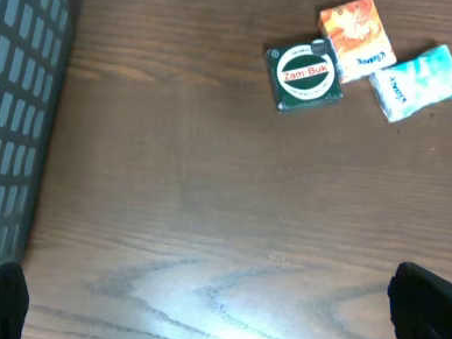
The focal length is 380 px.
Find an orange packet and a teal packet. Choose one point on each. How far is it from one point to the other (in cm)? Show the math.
Orange packet: pixel (350, 22), depth ≈ 37.2 cm
Teal packet: pixel (423, 80), depth ≈ 35.4 cm
Difference in the image plane ≈ 8.7 cm
Depth difference = 37.2 - 35.4 = 1.8 cm
Straight-line distance = sqrt(difference in the image plane^2 + depth difference^2) = sqrt(8.7^2 + 1.8^2) = 8.9 cm
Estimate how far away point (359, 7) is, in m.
0.37
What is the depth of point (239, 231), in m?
0.38
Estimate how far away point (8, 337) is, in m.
0.09
